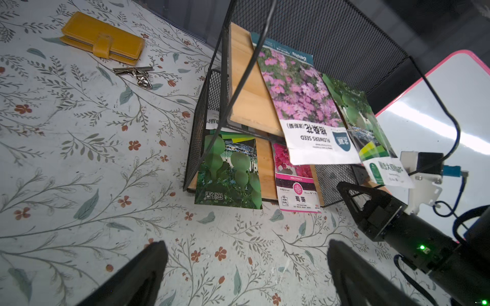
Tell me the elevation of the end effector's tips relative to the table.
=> 17.2 cm.
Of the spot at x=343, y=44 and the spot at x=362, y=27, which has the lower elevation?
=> The spot at x=343, y=44.
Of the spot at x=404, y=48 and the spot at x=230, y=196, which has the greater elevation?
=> The spot at x=404, y=48.
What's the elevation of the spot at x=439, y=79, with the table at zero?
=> 24.3 cm.
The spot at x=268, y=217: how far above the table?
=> 0.0 cm.
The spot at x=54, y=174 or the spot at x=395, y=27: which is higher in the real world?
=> The spot at x=395, y=27.
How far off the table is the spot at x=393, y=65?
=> 19.7 cm.
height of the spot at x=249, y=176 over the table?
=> 4.2 cm.
